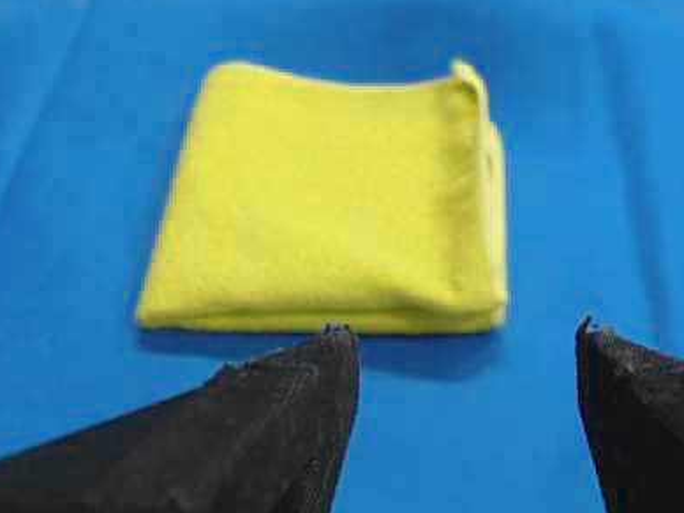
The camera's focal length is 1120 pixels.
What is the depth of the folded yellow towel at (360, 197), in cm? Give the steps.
True size ≈ 14.3 cm
Endpoints: (168, 197), (505, 197)
Size in the image = 505 - 168 = 337 px
Depth = focal length × true size / size in the image = 1120 × 14.3 / 337 = 47.5 cm
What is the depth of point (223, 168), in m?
0.47
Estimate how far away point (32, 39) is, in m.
0.57
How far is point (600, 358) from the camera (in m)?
0.14
